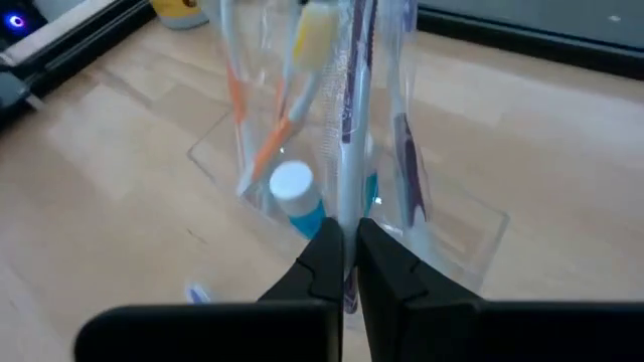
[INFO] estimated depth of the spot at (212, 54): 41 centimeters.
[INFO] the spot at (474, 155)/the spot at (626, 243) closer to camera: The spot at (626, 243).
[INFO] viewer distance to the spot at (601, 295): 20 centimeters.
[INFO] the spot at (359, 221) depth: 10 centimeters.
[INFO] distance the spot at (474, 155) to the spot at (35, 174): 44 centimeters.
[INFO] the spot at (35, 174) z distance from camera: 34 centimeters.
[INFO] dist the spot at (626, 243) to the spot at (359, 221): 22 centimeters.
